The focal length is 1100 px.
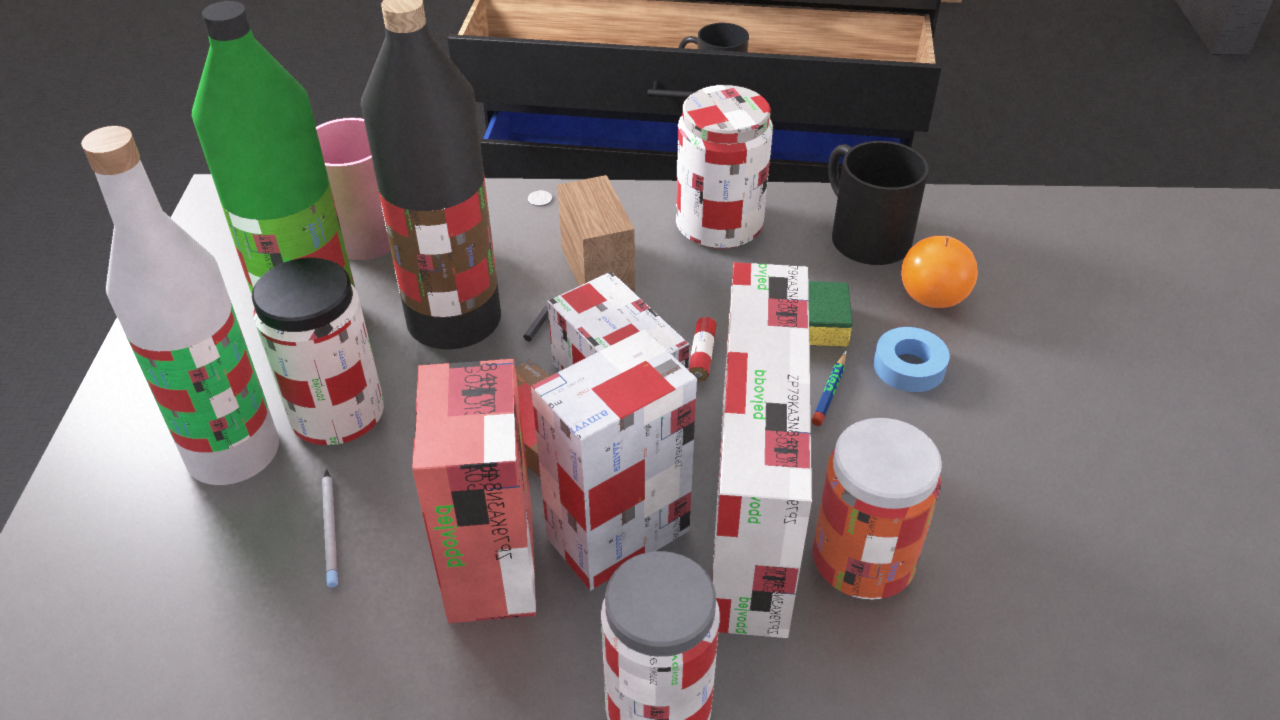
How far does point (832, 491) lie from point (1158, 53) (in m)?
2.323

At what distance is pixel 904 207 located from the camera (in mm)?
1029

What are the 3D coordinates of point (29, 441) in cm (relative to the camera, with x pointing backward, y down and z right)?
(-175.9, 13.1, -97.8)

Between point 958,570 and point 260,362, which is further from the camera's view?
point 260,362

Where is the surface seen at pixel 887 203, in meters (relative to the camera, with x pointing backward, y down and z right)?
(-1.022, -0.146, 0.230)

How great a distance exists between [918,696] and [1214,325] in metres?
0.503

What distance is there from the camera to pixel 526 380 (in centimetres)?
92.2

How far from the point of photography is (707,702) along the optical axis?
0.700 m

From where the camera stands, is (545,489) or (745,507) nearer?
(745,507)

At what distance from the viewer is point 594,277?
1017 millimetres

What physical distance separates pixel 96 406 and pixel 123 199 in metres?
0.303

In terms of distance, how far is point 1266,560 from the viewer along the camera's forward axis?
2.716ft

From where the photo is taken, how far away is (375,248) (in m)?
1.077

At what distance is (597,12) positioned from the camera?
186.8cm

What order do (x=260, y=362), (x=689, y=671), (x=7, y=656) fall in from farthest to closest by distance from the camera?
(x=260, y=362) > (x=7, y=656) > (x=689, y=671)

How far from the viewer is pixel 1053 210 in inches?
44.74

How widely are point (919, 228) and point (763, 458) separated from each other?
509 millimetres

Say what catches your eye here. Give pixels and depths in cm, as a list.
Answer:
- box (763, 451): 69.8 cm
- jar (318, 350): 83.1 cm
